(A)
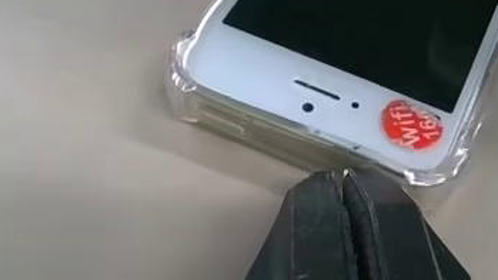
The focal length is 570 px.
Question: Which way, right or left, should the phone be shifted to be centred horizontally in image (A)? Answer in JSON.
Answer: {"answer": "left"}

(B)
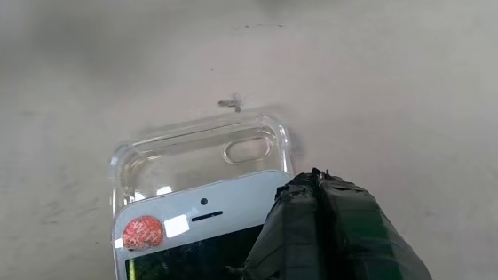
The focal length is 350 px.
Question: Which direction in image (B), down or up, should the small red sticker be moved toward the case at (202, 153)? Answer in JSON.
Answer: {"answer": "up"}

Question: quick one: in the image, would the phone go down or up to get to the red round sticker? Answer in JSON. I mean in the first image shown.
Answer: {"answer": "down"}

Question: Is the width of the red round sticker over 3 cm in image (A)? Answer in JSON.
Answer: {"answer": false}

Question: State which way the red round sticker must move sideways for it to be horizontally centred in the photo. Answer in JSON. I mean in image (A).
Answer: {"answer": "left"}

